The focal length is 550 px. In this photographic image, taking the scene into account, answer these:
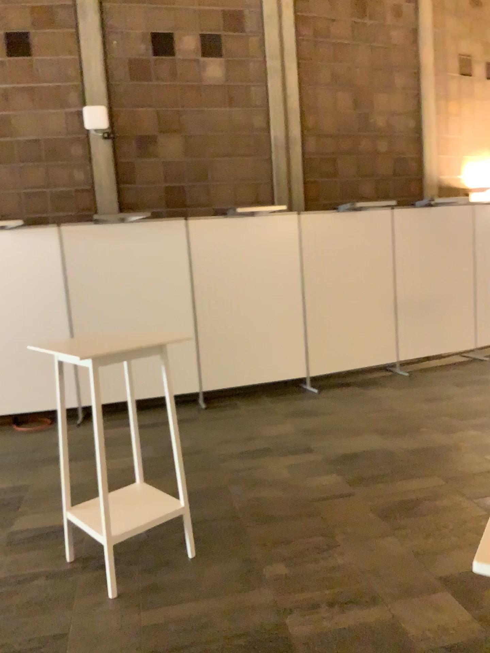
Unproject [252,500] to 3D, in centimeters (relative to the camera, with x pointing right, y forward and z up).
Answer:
(6, 346, -114)

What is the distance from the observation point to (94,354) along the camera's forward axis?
2656 millimetres

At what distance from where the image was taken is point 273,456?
4160mm

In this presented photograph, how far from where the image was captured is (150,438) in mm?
4688

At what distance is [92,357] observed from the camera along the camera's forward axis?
104 inches

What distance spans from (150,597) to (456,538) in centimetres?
158

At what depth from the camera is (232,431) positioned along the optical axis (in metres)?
4.84

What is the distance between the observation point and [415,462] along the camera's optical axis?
3.89m

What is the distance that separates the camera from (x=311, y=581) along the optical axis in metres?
2.60

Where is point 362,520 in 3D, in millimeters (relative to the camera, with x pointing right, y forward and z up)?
(673, 3117, -1143)

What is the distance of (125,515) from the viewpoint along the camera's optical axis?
2.84 meters

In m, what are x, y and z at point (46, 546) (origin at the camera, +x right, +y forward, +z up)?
(-1.10, 3.06, -1.26)

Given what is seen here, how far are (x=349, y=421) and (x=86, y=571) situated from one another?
275 cm

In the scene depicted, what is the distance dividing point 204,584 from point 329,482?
4.22 feet

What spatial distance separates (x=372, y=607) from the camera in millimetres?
2391

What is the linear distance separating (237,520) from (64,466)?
1.05m
